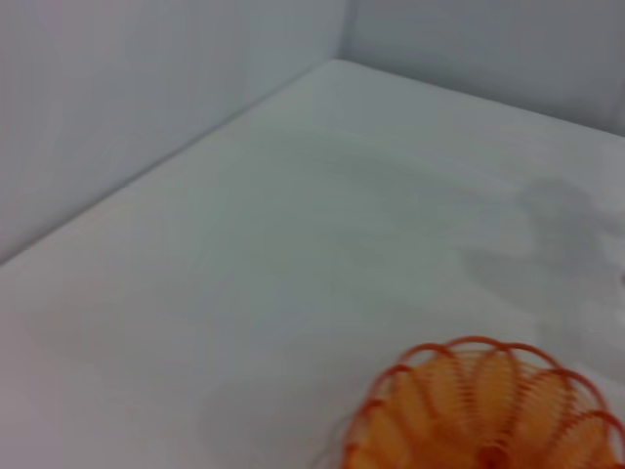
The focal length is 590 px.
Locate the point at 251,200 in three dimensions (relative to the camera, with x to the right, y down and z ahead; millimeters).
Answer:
(-48, -32, 522)

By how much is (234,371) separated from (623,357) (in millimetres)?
277

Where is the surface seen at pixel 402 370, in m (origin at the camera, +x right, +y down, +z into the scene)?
(0.053, 0.073, 0.327)

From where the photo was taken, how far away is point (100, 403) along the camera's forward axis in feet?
1.098

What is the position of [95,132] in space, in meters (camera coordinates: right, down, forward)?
(-0.158, -0.079, 0.450)

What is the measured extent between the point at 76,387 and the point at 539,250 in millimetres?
388

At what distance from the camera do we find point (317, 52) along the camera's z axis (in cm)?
79.0

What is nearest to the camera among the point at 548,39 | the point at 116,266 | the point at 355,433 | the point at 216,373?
the point at 355,433

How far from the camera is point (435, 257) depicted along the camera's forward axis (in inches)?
19.42

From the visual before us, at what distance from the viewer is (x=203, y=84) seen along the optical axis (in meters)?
0.561

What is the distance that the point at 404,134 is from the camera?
2.231ft

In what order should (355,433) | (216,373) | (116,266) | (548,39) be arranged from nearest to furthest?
(355,433) → (216,373) → (116,266) → (548,39)

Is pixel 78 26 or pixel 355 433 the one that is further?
pixel 78 26

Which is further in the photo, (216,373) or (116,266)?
(116,266)

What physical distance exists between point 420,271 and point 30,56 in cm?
31.3

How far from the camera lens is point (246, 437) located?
0.331 m

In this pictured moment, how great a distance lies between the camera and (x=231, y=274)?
0.439 metres

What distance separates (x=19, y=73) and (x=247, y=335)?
0.215 m

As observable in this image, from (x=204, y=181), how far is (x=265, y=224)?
0.080m

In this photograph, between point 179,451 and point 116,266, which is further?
point 116,266

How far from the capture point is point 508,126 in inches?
29.17

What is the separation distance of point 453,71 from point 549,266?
0.404 m

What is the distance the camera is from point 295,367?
1.230ft
